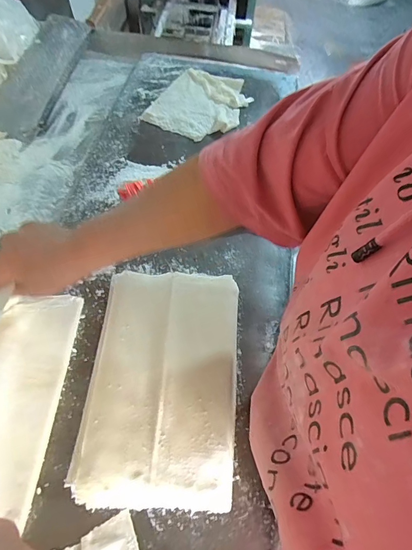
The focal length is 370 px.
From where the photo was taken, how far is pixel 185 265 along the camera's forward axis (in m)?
0.54

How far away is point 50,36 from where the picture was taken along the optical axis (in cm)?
77.6

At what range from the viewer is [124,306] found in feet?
1.60

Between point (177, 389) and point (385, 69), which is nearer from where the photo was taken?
point (385, 69)

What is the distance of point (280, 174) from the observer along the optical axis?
0.30 m

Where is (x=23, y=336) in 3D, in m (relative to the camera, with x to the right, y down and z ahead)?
(-0.215, 0.071, 0.470)

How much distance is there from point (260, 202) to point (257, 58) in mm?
632

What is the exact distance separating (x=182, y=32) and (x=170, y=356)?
6.824 feet

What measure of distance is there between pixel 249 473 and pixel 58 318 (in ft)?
0.96

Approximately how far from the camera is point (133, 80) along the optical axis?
2.461 feet

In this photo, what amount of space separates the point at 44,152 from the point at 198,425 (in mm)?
535

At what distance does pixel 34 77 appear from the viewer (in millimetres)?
731

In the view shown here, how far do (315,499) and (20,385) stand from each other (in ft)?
1.09

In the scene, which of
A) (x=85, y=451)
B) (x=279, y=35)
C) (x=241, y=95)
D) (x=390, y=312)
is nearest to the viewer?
(x=390, y=312)

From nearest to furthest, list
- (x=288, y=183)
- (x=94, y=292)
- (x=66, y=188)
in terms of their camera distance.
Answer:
(x=288, y=183) → (x=94, y=292) → (x=66, y=188)

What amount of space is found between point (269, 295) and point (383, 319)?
1.096 feet

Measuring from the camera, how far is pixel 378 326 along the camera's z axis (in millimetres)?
190

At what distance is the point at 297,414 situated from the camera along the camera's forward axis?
27.0 cm

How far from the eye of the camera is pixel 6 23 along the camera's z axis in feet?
2.37

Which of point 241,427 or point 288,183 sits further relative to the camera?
point 241,427

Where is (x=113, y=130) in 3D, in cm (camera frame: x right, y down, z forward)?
(-16.7, -26.5, 67.6)

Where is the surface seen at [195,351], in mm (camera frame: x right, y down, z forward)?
(-11, 91, 461)

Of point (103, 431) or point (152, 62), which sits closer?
point (103, 431)
